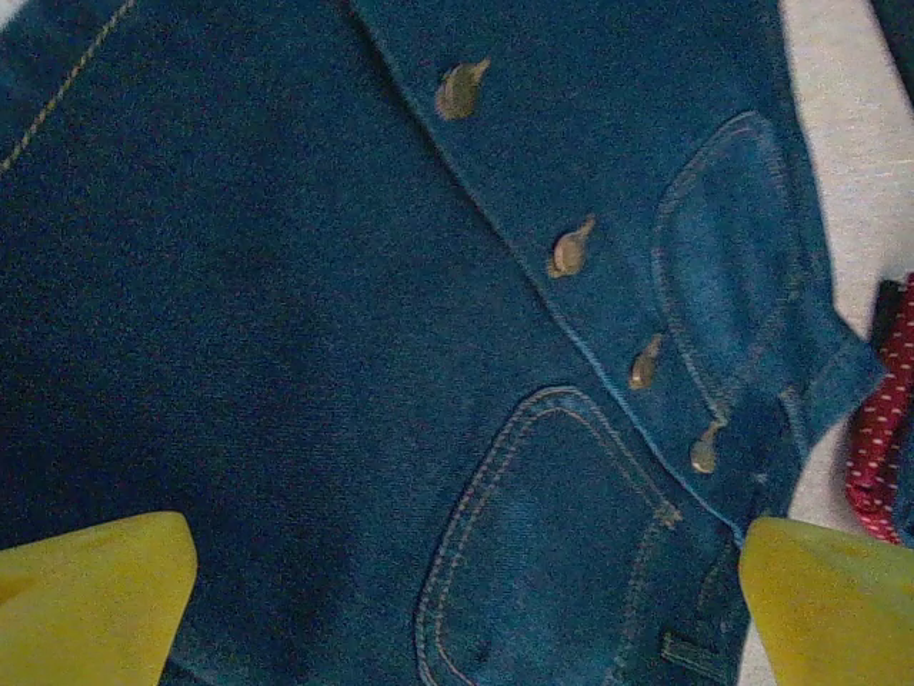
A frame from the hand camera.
If a cursor that belongs on the denim near [290, 329] sat on the back pocket near [537, 592] instead, which way would it be off, left or right? Right
If I'm facing the camera, should I look to my left or right of the denim near [290, 329] to find the back pocket near [537, 592]? Left
If fog creeps into the image from the top edge, which of the back pocket near [537, 592] or the denim near [290, 329] is swallowed first? The denim
